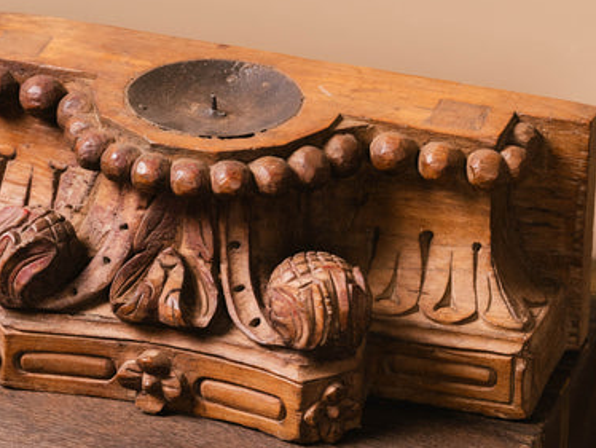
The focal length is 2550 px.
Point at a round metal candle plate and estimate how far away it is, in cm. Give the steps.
Location: (214, 98)
Endpoints: (126, 94), (301, 99)
Span in the image = sqrt((301 - 126)^2 + (99 - 94)^2) = 175 px
Real span: about 10.1 cm
Distance = focal length * real span / span in the image = 2550 * 10.1 / 175 = 147.2 cm
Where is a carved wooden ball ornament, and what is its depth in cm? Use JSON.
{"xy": [26, 255], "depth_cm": 141.0}
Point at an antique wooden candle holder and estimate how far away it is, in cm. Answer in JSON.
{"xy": [247, 231], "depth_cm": 141.2}
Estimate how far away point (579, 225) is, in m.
1.456
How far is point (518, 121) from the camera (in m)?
1.448
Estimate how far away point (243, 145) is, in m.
1.400
